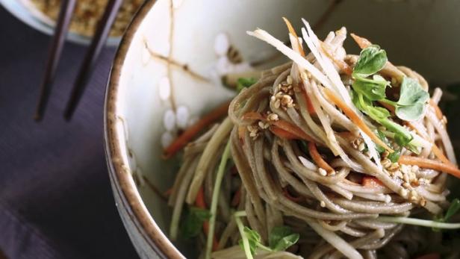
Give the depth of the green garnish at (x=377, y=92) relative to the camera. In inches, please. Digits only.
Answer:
14.5
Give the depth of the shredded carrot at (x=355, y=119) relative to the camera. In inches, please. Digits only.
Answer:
14.4
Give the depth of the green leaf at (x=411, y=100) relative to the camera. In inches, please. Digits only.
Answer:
14.9
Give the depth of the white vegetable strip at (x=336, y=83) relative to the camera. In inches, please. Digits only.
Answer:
14.4
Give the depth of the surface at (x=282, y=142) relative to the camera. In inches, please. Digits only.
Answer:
14.9
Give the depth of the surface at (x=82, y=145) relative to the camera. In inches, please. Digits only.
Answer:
19.3
